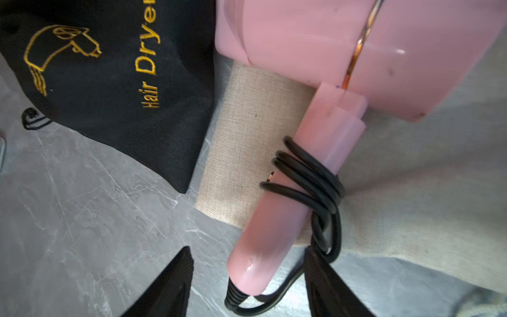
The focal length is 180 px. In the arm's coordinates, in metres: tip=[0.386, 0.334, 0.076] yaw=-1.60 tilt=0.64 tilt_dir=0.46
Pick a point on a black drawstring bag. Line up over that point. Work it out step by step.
Black drawstring bag: pixel (111, 64)
Spot straight below the gripper: (259, 241)
Gap right in the picture: about -0.102 m
Gap up in the picture: about 0.113 m
Picture right, in the arm's axes = (cos(yaw), sin(yaw)) = (cos(-1.60), sin(-1.60)) = (-0.029, -1.000)
Picture up, in the arm's axes = (-sin(yaw), cos(yaw)) = (1.000, -0.029)
Move = gap right * picture right + gap up * picture up = -0.102 * (-0.029, -1.000) + 0.113 * (1.000, -0.029) = (0.116, 0.099) m
Target = tip + move = (0.386, 0.334) + (0.116, 0.099) = (0.502, 0.433) m
Length of the move = sqrt(0.116^2 + 0.099^2) = 0.153 m
Lined up before moving (within 0.02 m)? 0.153 >= 0.02, so no
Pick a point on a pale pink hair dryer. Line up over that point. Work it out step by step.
Pale pink hair dryer: pixel (386, 55)
Spot straight below the gripper: (259, 241)
Gap right in the picture: about 0.064 m
Gap up in the picture: about 0.089 m
Picture right, in the arm's axes = (cos(yaw), sin(yaw)) = (cos(-1.60), sin(-1.60)) = (-0.029, -1.000)
Picture up, in the arm's axes = (-sin(yaw), cos(yaw)) = (1.000, -0.029)
Move = gap right * picture right + gap up * picture up = 0.064 * (-0.029, -1.000) + 0.089 * (1.000, -0.029) = (0.087, -0.067) m
Target = tip + move = (0.386, 0.334) + (0.087, -0.067) = (0.473, 0.267) m
Length of the move = sqrt(0.087^2 + (-0.067)^2) = 0.110 m
Lined up before moving (within 0.02 m)? 0.110 >= 0.02, so no
